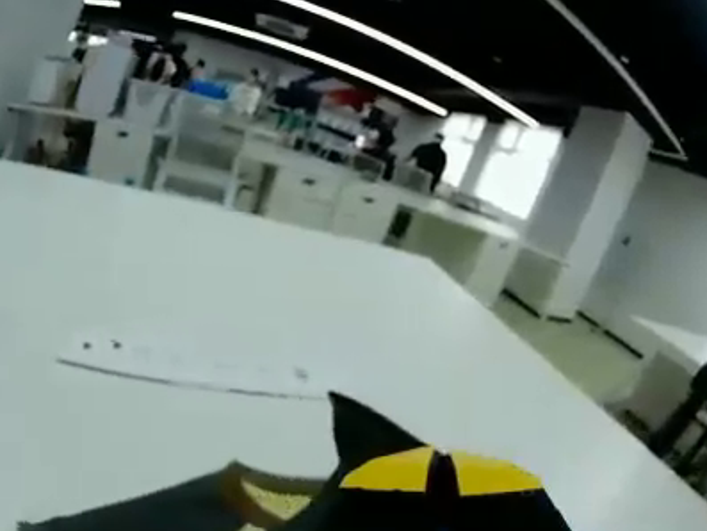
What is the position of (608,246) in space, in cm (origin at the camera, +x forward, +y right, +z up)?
(399.7, 318.4, 28.8)

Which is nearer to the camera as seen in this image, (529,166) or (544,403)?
(544,403)

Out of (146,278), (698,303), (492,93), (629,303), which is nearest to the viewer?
(146,278)

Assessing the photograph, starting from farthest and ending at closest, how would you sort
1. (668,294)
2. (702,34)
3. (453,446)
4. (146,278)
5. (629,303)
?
(629,303) > (668,294) > (702,34) > (146,278) > (453,446)

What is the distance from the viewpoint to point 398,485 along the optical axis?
0.267 ft

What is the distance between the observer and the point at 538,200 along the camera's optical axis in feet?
14.683

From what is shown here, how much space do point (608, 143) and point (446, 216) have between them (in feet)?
8.723

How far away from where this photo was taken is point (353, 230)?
8.430 ft

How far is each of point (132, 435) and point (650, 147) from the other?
5830 mm

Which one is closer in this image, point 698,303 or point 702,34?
point 702,34

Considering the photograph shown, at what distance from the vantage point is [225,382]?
0.339 meters

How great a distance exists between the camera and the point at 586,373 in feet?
9.022

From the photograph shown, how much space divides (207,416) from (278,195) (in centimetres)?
217.3

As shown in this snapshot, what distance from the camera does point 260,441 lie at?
28.5 centimetres

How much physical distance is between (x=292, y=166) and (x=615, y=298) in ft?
14.215

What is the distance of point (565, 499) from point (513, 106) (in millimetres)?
5954

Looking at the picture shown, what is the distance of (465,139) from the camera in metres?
6.070

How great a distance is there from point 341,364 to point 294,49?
6492mm

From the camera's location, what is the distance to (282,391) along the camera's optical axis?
35.5cm

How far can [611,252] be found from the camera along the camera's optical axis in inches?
168.35

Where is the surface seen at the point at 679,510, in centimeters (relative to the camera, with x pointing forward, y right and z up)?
(26.6, 39.5, -31.7)

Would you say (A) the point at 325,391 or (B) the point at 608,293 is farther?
(B) the point at 608,293

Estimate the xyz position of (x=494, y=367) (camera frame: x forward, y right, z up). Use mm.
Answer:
(550, 218, -162)
